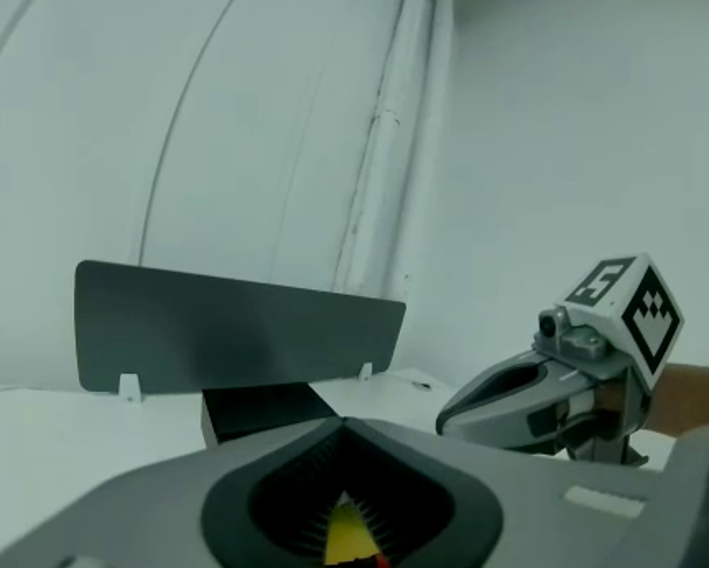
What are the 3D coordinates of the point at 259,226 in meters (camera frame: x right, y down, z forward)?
(-0.230, -0.142, 0.571)

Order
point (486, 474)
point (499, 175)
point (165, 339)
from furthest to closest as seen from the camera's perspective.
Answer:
point (499, 175), point (165, 339), point (486, 474)

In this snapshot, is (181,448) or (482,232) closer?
(181,448)

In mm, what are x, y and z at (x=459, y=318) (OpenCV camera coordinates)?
(373, 120, 841)

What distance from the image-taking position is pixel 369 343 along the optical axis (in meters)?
0.710

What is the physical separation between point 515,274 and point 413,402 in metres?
0.520

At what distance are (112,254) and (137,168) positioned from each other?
17.8cm

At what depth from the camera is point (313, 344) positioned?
0.582 m

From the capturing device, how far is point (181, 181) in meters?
0.439

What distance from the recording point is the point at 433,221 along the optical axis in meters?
0.965

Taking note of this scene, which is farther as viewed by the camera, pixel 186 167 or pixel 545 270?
pixel 545 270

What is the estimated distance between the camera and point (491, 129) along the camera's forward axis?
83.6 cm

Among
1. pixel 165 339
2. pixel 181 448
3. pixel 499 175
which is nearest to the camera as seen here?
pixel 181 448

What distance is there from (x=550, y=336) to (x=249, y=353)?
500 millimetres

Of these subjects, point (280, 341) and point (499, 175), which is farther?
point (499, 175)

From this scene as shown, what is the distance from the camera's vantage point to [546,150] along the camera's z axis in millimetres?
703

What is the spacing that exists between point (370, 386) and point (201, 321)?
496 mm

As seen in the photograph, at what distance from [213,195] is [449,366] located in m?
0.896

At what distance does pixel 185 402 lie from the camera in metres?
0.391

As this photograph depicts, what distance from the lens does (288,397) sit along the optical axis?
0.400m

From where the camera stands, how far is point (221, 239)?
0.517 m

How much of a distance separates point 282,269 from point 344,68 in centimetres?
63.7

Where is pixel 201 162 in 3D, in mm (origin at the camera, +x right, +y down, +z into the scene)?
(-327, -268, 455)
